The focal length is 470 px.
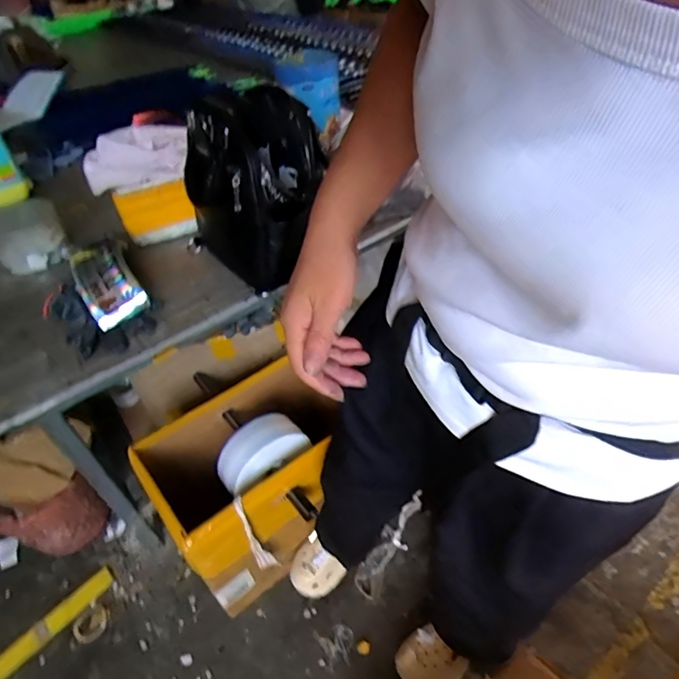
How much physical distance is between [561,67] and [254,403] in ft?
3.20

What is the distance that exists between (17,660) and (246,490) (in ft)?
2.13

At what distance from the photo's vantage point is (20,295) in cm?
71.0

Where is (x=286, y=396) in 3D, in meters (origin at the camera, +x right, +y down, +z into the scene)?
(-0.126, 0.135, 1.109)

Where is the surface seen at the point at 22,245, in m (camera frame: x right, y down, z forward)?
(-0.485, -0.144, 0.720)

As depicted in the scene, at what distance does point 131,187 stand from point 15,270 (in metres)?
0.23

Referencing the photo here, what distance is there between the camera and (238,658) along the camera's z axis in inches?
39.47

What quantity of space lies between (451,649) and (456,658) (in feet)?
0.06

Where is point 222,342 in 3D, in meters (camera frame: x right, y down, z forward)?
(-0.275, 0.007, 1.103)

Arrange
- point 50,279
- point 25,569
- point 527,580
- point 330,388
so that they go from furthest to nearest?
point 25,569 → point 50,279 → point 527,580 → point 330,388

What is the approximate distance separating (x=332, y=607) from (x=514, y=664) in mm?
395

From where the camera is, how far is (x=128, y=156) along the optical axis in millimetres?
728

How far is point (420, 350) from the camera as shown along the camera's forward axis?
406 millimetres

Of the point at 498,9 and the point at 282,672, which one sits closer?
the point at 498,9

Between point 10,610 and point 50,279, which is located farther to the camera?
point 10,610

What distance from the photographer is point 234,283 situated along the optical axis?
0.68 metres

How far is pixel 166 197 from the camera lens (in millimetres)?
739

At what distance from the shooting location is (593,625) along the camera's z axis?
3.353ft

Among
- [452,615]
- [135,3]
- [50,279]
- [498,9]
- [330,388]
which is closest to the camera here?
[498,9]

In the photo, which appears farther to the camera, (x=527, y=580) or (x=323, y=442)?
(x=323, y=442)

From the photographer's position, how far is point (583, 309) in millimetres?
219

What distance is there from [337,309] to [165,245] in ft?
1.70

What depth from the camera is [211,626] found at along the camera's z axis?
1056mm
